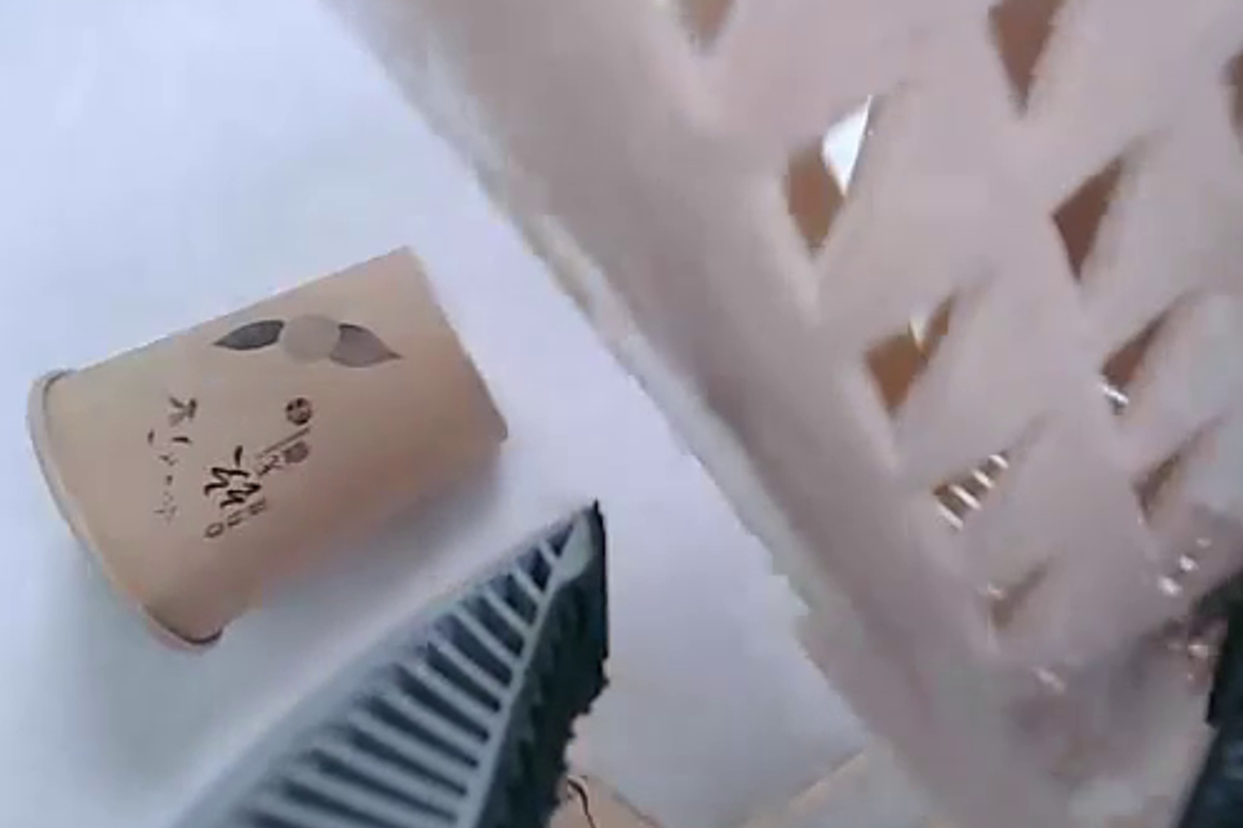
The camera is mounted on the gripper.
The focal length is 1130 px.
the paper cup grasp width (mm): 58
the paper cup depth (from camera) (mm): 239
